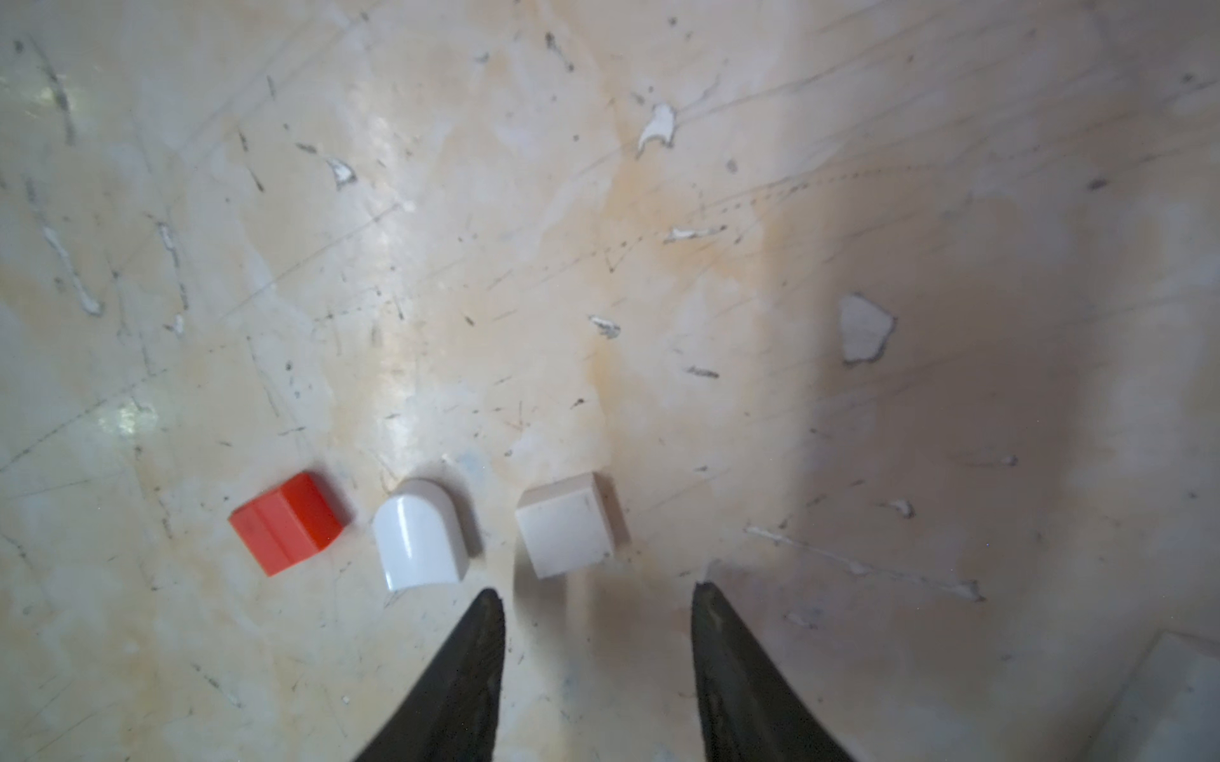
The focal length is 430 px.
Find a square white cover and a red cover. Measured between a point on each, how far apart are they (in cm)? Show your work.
Square white cover: pixel (567, 524), depth ≈ 9.1 cm
Red cover: pixel (286, 521), depth ≈ 9.3 cm
Gap across the image ≈ 6.1 cm
Depth gap = 9.3 - 9.1 = 0.2 cm
Total distance = sqrt(gap across the image^2 + depth gap^2) = sqrt(6.1^2 + 0.2^2) = 6.1 cm
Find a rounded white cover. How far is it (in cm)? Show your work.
Position in the image: (423, 534)
Edges: (405, 481), (430, 584)
Apparent size = sqrt((430 - 405)^2 + (584 - 481)^2) = 106 px
True size ≈ 2.2 cm
Depth = focal length * true size / apparent size = 430 * 2.2 / 106 = 8.9 cm
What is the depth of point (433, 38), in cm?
7.8
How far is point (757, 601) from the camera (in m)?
0.102
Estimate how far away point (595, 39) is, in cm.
7.8
